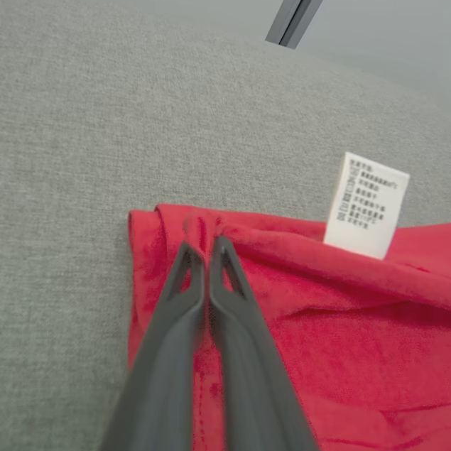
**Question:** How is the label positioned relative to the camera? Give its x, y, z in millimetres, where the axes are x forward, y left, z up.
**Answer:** (120, -52, 7)

